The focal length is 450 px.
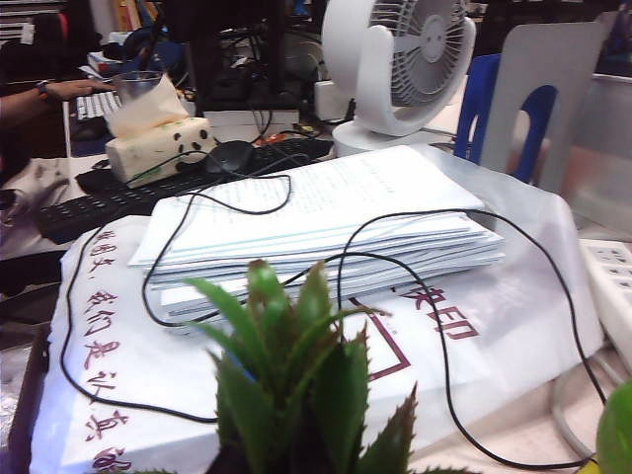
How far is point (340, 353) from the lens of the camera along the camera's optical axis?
10.5 centimetres

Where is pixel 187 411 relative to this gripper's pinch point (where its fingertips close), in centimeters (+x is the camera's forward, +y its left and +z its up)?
(21.4, 8.4, -8.4)

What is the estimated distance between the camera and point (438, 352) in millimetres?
345

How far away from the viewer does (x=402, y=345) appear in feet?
1.153

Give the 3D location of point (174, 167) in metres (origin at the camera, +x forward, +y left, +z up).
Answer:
(0.646, 0.212, 0.098)

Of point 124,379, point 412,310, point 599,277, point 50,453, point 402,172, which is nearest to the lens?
point 50,453

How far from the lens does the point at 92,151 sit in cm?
87.7

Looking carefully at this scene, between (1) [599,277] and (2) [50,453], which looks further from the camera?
(1) [599,277]

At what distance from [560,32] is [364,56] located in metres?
0.246

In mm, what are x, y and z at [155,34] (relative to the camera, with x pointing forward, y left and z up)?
(1241, 457, 554)

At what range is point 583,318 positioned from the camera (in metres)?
0.355

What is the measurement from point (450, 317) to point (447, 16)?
1.647 ft

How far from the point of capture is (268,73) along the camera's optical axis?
0.965 meters

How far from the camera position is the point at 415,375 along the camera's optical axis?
329 millimetres

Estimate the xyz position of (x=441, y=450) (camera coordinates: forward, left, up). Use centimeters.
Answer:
(30.5, -8.1, -14.5)

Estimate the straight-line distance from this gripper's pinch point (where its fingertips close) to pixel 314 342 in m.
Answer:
0.016

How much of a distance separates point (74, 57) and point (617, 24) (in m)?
2.204

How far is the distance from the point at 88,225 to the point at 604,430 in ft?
1.819

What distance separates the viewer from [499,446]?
1.008ft

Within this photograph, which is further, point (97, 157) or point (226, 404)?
point (97, 157)

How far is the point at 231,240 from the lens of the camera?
399mm

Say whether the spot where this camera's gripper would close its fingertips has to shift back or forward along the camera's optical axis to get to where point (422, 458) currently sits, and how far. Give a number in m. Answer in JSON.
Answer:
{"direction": "forward", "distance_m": 0.205}

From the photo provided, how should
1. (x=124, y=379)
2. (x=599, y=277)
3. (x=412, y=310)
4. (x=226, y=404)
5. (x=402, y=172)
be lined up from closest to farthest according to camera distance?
(x=226, y=404) < (x=124, y=379) < (x=412, y=310) < (x=599, y=277) < (x=402, y=172)

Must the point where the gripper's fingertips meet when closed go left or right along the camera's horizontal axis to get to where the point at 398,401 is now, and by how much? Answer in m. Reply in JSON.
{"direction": "right", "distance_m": 0.063}

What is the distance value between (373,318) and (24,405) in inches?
27.24

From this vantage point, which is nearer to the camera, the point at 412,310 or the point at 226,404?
the point at 226,404

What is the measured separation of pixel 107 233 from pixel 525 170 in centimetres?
52.9
